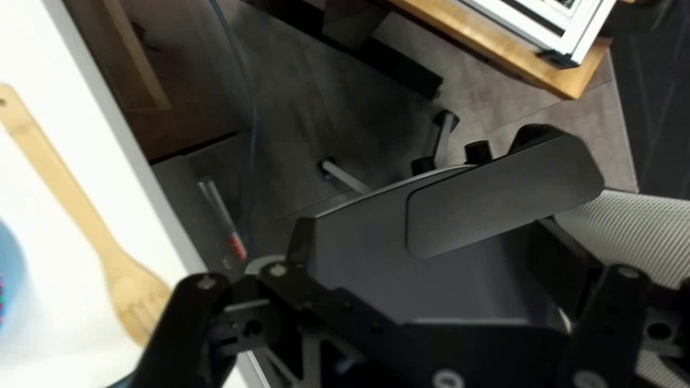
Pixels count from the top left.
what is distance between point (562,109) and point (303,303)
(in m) About 1.300 m, straight-line.
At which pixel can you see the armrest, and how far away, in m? (501,196), 0.465 m
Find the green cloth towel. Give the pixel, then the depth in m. There isn't a green cloth towel in this view.
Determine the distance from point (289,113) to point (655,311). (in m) 1.076 m
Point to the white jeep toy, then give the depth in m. I don't see any white jeep toy in this image.
